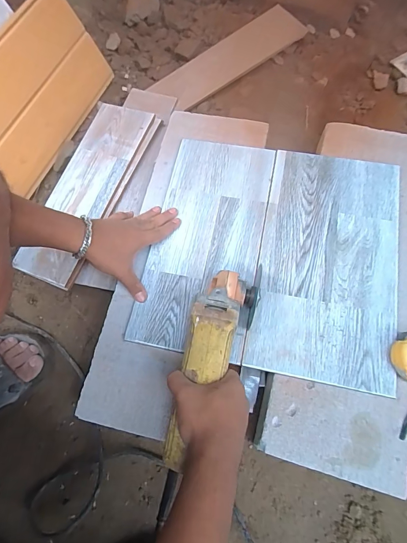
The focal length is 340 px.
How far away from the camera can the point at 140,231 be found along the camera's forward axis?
0.548 meters

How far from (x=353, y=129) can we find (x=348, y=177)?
11.7 centimetres

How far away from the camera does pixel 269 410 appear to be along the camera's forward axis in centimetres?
48.5

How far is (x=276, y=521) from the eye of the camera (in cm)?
49.3

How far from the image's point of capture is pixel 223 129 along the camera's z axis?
671 mm

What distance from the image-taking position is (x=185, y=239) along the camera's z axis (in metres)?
0.578

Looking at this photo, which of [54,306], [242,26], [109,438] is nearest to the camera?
[109,438]

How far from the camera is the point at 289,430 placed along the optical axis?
474 mm

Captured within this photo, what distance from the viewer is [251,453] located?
0.533 meters

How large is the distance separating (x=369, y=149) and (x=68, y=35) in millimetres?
649

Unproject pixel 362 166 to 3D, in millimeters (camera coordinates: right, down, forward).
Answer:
(286, -188, 616)

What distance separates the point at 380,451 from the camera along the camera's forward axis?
0.463 meters

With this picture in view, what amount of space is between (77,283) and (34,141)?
1.097 feet

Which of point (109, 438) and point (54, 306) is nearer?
point (109, 438)

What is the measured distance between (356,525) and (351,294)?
0.336m

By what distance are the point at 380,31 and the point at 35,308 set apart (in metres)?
1.008

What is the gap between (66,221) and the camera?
1.494 ft

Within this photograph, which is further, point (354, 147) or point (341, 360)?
point (354, 147)

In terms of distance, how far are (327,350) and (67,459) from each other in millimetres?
435

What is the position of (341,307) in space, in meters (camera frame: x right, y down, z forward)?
(0.211, 0.055, 0.521)

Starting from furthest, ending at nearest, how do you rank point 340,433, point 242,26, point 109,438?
1. point 242,26
2. point 109,438
3. point 340,433

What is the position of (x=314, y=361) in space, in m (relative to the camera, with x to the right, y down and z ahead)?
(0.162, 0.131, 0.493)

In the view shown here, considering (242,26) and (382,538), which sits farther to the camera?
(242,26)
